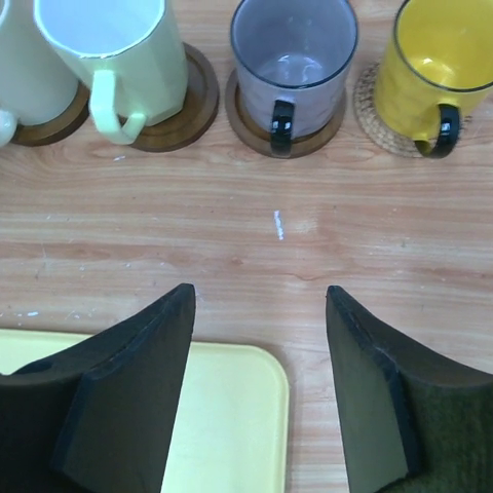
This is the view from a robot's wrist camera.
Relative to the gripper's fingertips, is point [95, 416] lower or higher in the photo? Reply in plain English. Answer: Point [95, 416] is lower in the photo.
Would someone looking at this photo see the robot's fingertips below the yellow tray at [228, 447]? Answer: No.
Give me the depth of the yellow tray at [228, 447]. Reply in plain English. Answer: The camera is 12.1 inches from the yellow tray.
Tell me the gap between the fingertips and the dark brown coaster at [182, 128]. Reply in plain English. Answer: Roughly 9.8 inches.
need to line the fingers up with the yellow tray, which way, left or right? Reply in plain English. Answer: I'd say left.
